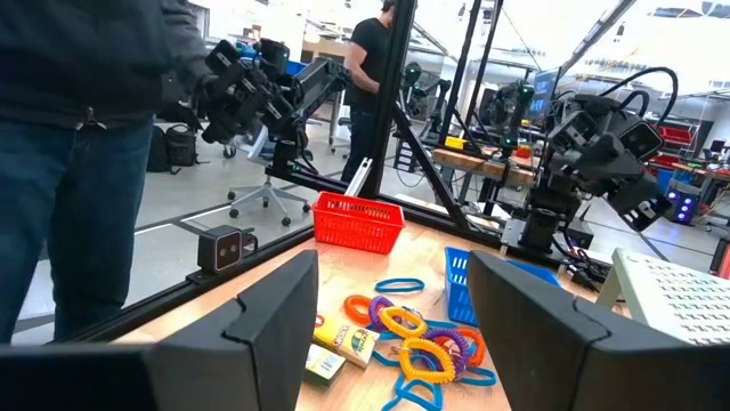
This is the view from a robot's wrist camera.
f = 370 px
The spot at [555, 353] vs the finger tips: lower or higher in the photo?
The spot at [555, 353] is lower in the photo.
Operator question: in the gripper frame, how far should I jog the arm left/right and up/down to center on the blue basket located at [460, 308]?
The alignment correction needed for the blue basket located at [460, 308] in the end effector's frame is 10.7 cm to the right and 22.4 cm down.
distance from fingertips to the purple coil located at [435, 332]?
The Euclidean distance from the gripper fingertips to the purple coil located at [435, 332] is 30.5 cm.
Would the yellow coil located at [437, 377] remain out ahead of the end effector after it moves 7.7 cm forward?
yes
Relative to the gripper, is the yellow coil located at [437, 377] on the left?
no
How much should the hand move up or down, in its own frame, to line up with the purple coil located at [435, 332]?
For the arm to point straight at the purple coil located at [435, 332], its up/down shift in the end effector's frame is 20.5 cm down.
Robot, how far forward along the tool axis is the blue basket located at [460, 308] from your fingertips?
Measured along the approach axis, the fingertips are short of the blue basket located at [460, 308] by 28.2 cm.
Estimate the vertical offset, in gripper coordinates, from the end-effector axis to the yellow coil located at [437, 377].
The up/down move of the end effector in its own frame that lines it up with the yellow coil located at [437, 377] is 21.5 cm down.
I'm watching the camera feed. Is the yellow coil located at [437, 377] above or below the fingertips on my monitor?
In the photo, the yellow coil located at [437, 377] is below the fingertips.
